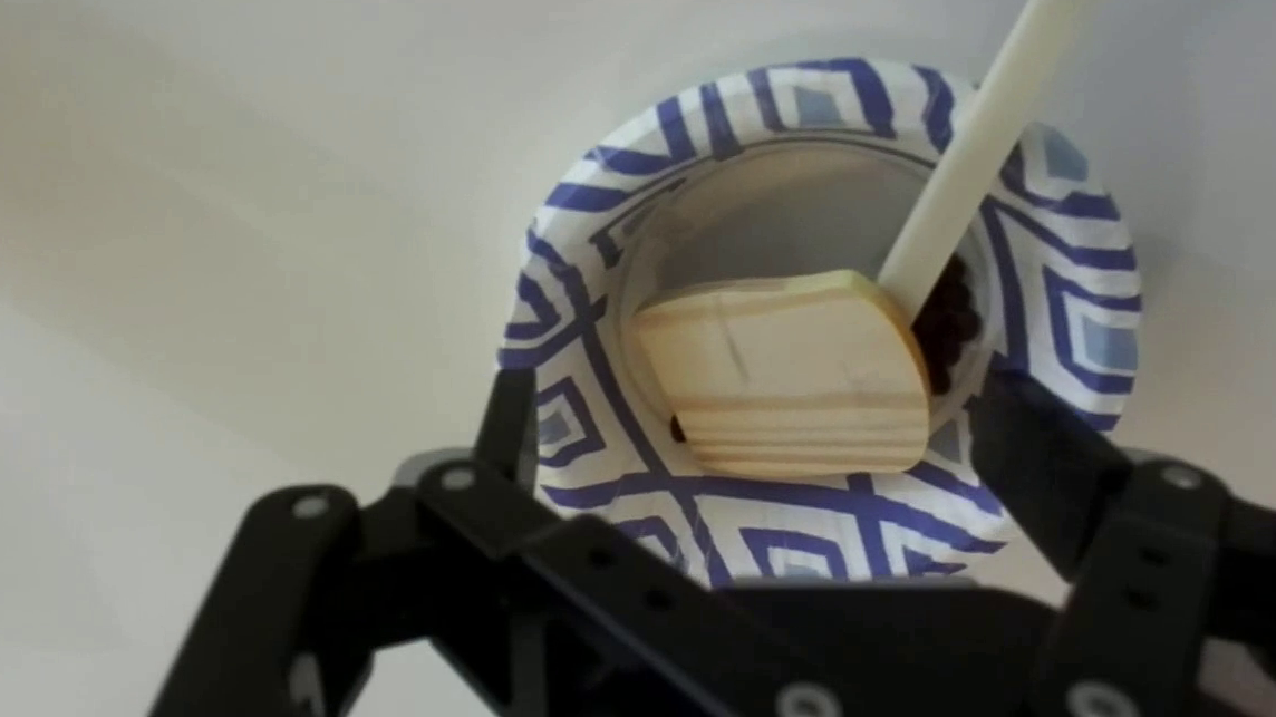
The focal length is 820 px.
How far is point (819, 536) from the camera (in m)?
0.232
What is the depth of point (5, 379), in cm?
25.8
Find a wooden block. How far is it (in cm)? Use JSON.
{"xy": [784, 356], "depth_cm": 20.3}
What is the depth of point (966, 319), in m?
0.217
